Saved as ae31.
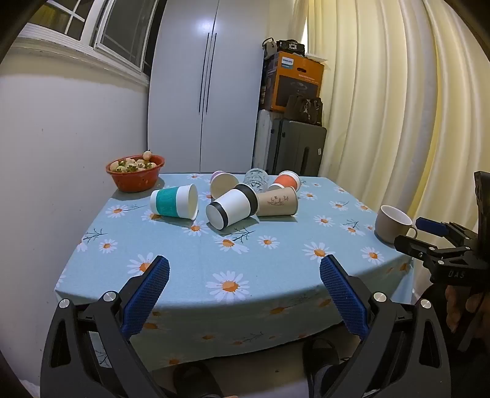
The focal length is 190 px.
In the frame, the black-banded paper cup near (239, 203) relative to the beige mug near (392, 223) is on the left.
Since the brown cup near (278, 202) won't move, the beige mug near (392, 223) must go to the left in the image to meet it.
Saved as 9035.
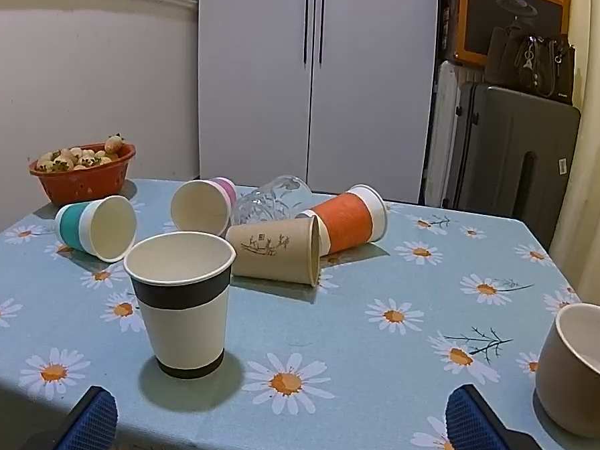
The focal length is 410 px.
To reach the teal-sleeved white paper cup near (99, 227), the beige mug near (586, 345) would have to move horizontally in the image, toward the left.
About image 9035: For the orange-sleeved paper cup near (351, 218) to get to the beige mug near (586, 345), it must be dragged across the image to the right.
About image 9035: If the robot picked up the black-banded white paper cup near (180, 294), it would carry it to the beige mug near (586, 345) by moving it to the right in the frame.
